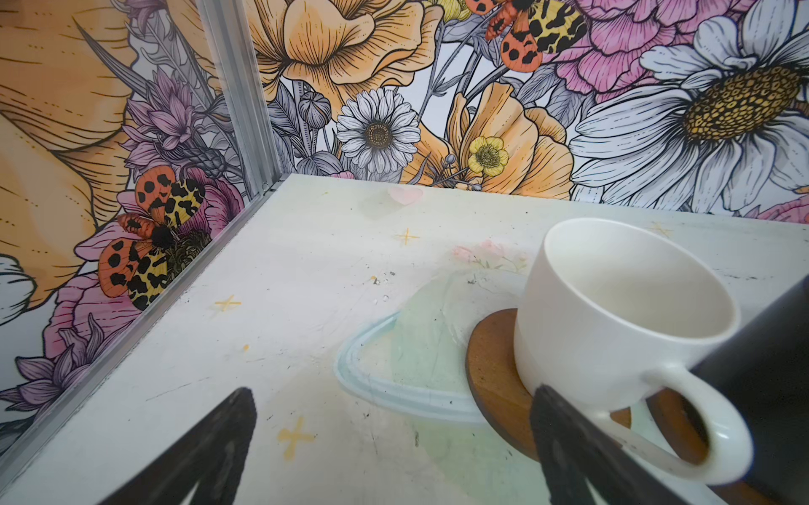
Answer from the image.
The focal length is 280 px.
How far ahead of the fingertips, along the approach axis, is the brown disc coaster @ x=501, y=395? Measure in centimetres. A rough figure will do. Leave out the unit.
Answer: 7
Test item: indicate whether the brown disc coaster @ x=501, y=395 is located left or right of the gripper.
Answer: right
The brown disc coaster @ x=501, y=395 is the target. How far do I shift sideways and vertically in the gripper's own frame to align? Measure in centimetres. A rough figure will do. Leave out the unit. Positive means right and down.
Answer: 8, 9
